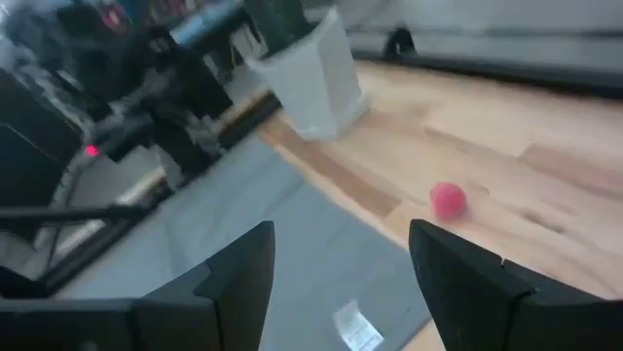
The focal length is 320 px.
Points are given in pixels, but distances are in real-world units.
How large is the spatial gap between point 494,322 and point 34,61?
1.537 feet

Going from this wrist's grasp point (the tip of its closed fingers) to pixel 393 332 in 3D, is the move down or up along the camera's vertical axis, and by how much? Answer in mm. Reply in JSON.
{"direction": "down", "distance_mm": 104}

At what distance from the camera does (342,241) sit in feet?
1.09

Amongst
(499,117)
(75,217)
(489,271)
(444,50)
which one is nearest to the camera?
(489,271)

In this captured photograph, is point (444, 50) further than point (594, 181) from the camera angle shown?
Yes

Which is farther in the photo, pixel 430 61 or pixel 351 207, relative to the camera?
pixel 430 61

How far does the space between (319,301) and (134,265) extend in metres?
0.35

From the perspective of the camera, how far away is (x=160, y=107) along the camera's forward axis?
51.9 cm

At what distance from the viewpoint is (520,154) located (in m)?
0.30

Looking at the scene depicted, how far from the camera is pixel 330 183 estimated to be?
0.40 m

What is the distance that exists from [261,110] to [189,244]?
11.95 inches

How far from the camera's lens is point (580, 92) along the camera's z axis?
0.32 metres

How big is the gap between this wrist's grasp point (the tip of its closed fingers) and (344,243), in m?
0.23

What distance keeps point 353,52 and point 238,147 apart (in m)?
0.29

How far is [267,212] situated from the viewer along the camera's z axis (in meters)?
0.43

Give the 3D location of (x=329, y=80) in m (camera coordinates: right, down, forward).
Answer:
(0.023, -0.128, 0.418)

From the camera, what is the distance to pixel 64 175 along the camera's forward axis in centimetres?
376.8

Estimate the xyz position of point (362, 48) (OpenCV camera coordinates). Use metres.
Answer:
(0.095, -0.245, 0.597)

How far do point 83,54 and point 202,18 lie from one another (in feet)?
2.47

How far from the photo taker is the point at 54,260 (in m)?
0.61

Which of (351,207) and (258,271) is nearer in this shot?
(258,271)

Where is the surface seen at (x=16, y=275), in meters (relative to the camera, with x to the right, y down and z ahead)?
(-0.502, 0.165, 0.530)

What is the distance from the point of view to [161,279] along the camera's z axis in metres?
0.43

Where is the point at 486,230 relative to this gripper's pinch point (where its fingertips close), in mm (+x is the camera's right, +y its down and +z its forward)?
(139, 27, 160)

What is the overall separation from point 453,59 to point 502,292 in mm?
446

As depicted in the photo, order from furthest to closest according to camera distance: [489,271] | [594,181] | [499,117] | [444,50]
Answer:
[444,50]
[499,117]
[594,181]
[489,271]

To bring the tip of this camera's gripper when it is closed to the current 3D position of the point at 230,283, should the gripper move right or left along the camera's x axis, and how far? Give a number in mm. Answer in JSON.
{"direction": "left", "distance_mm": 27}
